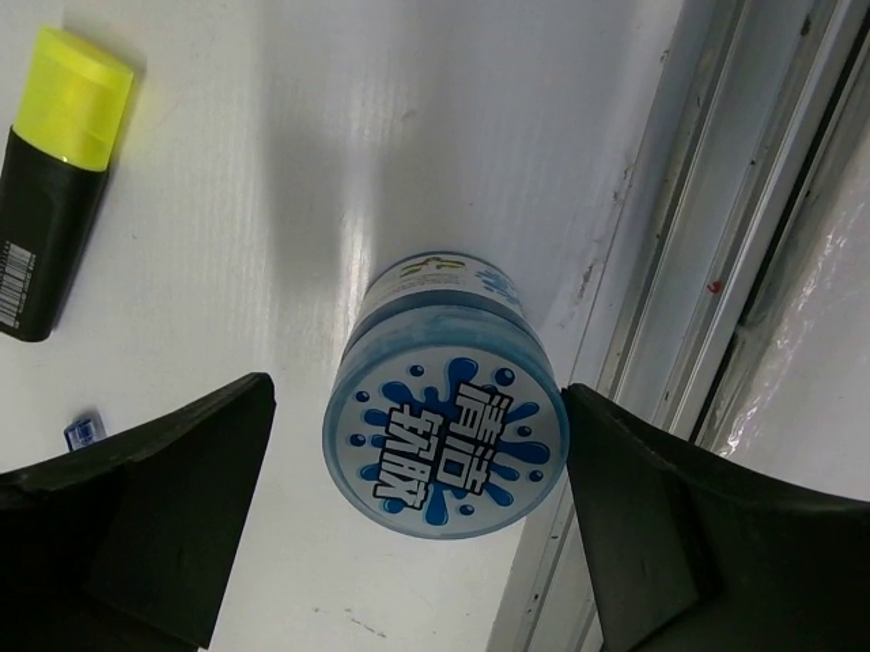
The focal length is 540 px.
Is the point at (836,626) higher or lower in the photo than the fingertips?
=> In the photo, the point at (836,626) appears lower than the fingertips.
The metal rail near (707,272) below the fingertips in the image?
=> No.
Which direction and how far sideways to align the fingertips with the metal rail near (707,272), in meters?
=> 0.11 meters right, more or less.
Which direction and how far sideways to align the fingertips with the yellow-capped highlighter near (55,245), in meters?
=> 0.12 meters left, more or less.
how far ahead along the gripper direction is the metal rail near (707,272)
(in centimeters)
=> 6 centimeters along the approach axis.
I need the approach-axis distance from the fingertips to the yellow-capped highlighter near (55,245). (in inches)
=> About 2 inches.
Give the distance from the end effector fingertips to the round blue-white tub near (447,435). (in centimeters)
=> Around 2 centimeters, I'd say.
